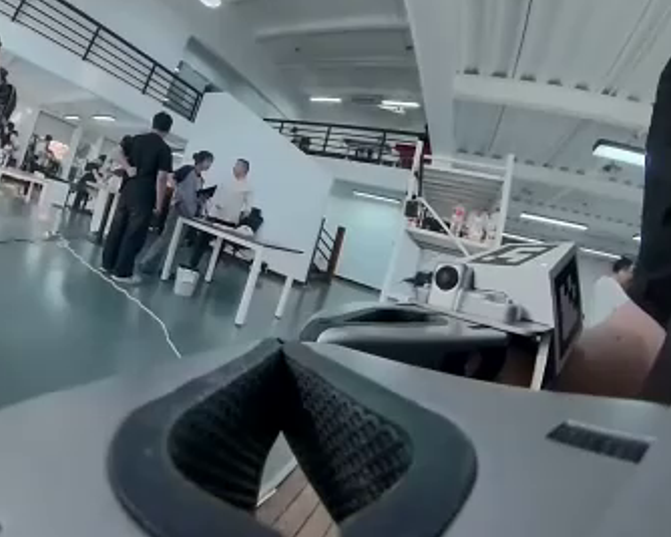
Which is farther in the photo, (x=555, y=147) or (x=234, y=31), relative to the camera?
(x=234, y=31)

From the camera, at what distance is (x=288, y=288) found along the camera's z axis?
3.283 m

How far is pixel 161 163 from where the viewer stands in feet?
7.571

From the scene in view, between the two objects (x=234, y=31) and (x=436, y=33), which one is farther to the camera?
(x=234, y=31)

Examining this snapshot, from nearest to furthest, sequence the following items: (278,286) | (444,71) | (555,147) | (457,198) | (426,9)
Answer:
(426,9)
(444,71)
(457,198)
(555,147)
(278,286)

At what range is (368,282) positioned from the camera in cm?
679.7

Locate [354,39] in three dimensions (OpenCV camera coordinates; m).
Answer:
(0.695, -5.628, 6.270)

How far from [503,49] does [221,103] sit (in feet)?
19.667

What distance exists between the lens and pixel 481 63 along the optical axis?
2.041 meters

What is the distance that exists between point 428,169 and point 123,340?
7.148ft

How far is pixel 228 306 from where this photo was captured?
300.6cm

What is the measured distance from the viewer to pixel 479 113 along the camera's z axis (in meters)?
2.819

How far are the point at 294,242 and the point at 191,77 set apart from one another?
18.388 feet

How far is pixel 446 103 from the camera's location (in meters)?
2.383

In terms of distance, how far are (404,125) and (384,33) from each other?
11.526 feet

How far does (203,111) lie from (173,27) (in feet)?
7.090

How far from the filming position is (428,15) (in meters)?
1.383

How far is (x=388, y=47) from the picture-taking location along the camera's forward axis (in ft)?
20.980

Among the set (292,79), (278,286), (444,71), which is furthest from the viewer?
(292,79)

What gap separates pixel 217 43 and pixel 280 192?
477.3cm

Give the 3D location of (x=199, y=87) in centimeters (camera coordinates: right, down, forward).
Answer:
(-369.2, -495.6, 683.9)

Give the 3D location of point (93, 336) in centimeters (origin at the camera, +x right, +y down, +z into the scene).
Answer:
(-137.8, 47.7, 147.2)

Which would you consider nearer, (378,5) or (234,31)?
(378,5)
